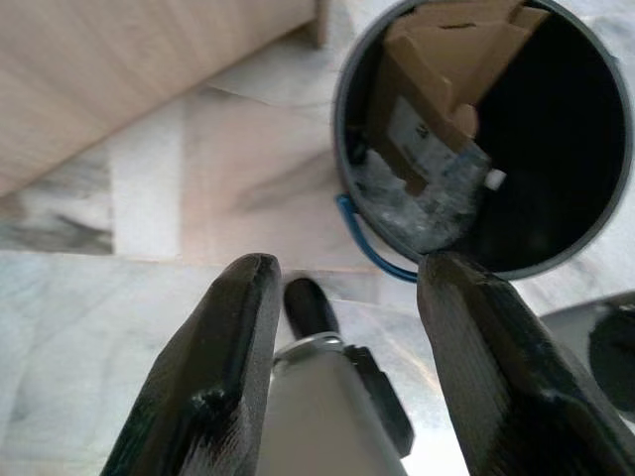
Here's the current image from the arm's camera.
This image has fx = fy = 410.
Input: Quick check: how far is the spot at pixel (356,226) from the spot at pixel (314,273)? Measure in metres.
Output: 0.259 m
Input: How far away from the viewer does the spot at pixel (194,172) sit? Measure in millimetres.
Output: 644 mm
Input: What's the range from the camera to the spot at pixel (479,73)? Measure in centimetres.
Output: 46.0 cm
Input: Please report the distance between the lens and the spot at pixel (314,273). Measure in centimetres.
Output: 63.3 cm
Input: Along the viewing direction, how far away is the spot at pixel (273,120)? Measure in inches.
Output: 25.8 in
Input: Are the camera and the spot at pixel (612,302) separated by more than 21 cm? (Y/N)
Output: Y
